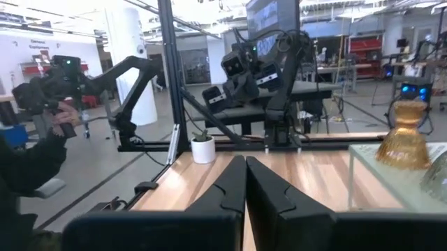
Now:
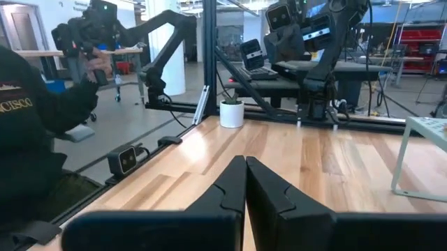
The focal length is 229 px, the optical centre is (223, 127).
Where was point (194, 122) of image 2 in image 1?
[168, 162]
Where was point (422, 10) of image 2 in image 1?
[363, 23]
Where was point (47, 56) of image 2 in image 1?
[3, 101]
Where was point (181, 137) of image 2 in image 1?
[157, 181]
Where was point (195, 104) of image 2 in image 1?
[168, 142]
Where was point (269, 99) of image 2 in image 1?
[239, 125]
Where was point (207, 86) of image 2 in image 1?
[177, 125]
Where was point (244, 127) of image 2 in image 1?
[216, 160]
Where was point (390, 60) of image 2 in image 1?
[344, 69]
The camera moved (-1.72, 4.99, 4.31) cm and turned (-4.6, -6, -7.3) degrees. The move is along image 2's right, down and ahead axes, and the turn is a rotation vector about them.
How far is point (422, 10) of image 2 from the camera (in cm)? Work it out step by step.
Match in image 1: (363, 23)
Lens distortion: small
Without the rotation = (363, 23) rotated by (4.6, 6, 7.3) degrees = (420, 13)
Disparity in y = 13 − 10 = 3 px, too small to triangulate
Depth ≈ 394.5 cm
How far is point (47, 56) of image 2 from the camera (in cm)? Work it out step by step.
Match in image 1: (3, 101)
Lens distortion: small
Without the rotation = (3, 101) rotated by (4.6, 6, 7.3) degrees = (48, 61)
Disparity in y = 61 − 56 = 5 px, too small to triangulate
Depth ≈ 265.1 cm
